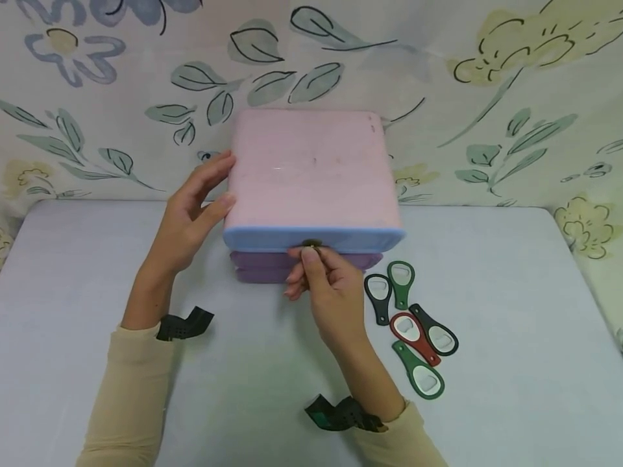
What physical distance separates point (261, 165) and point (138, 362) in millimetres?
286

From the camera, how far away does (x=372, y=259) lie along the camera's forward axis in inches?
16.55

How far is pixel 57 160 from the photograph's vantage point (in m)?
0.421

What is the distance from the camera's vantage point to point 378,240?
1.148 ft

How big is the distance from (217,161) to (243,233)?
0.321ft

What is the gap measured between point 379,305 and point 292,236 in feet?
0.835

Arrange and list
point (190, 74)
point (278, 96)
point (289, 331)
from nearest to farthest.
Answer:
point (190, 74), point (278, 96), point (289, 331)

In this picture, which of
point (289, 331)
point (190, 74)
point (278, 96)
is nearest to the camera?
point (190, 74)

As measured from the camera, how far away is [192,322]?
13.82 inches

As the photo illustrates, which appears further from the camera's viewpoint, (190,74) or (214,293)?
(214,293)

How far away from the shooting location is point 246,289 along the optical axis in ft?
1.636

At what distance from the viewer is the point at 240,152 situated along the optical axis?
1.174 ft

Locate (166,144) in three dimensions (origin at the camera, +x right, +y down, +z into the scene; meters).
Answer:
(-0.203, -0.139, 0.408)

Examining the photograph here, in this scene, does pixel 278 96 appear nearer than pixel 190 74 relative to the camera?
No

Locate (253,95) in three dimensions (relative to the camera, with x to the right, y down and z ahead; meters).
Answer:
(-0.071, -0.187, 0.365)

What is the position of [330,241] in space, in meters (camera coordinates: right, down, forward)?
(0.020, 0.010, 0.345)

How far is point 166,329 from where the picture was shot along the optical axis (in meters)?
0.345

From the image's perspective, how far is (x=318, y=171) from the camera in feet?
1.146

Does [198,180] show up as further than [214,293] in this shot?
No

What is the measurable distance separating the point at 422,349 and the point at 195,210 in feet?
1.334

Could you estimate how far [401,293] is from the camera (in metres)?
0.525

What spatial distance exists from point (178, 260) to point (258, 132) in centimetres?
19.8

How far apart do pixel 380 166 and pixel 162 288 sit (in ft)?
0.971
